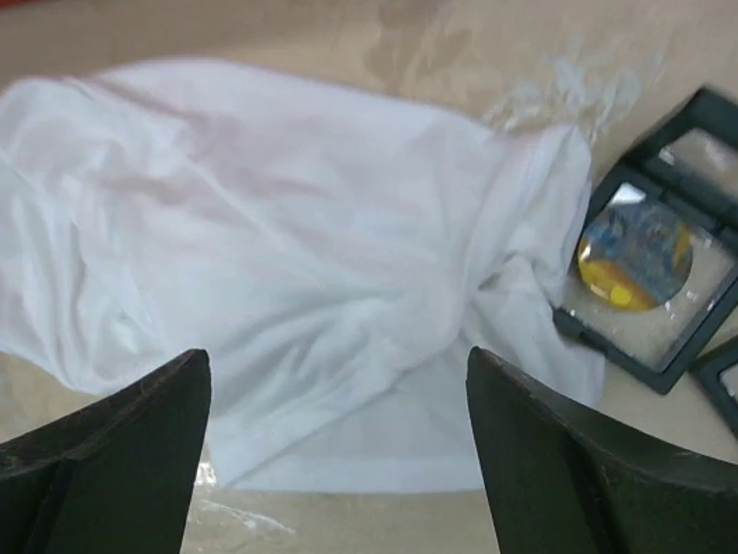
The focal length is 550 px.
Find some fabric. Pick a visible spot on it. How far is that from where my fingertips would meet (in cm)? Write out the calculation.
Where the fingertips would meet: pixel (337, 361), depth ≈ 14.9 cm
Fabric: pixel (320, 234), depth ≈ 23.2 cm
Ahead = object depth - fingertip depth = 23.2 - 14.9 = 8.3 cm
Right of the fingertips ≈ -0.8 cm
Down from the fingertips ≈ -4.4 cm
Total distance = sqrt(ahead^2 + right^2 + down^2) = sqrt(8.3^2 + (-0.8)^2 + (-4.4)^2) = 9.4 cm
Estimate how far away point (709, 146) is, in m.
0.223
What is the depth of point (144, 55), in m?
0.276
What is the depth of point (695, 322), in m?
0.220
